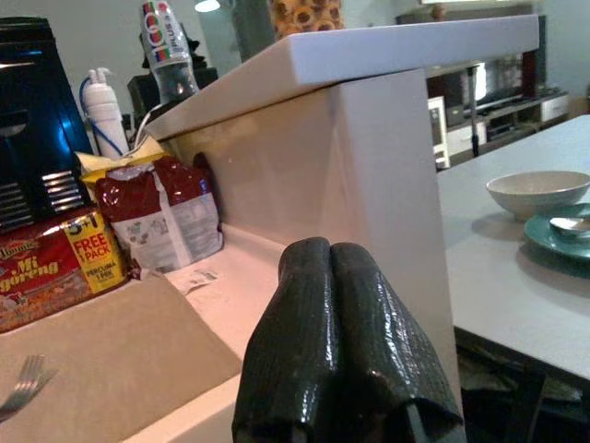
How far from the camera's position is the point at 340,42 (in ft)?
0.889

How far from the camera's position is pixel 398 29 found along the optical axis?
298mm

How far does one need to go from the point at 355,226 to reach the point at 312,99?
0.110 m

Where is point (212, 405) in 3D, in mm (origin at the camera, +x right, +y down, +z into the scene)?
(-64, 136, 277)

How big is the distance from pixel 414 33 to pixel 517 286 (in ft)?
1.123

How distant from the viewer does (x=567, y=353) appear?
0.353 metres

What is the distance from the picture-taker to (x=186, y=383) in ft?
1.010

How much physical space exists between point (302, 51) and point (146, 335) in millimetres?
325

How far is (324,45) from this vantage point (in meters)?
0.265

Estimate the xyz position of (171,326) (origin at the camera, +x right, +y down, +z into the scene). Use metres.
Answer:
(-0.140, 0.114, 0.409)

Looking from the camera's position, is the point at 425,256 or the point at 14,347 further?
the point at 14,347

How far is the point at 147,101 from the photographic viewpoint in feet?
2.767

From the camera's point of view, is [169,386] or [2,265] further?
[2,265]

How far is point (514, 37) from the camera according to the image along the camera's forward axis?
39.0cm

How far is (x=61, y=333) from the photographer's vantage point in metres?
0.455

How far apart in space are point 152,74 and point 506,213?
31.85 inches

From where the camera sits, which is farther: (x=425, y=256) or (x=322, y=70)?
(x=425, y=256)

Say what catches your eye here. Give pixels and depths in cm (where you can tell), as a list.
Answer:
- dark red bag (166, 217): 56.5 cm
- red noodle pack (52, 268): 51.5 cm
- clear bottle (166, 51)
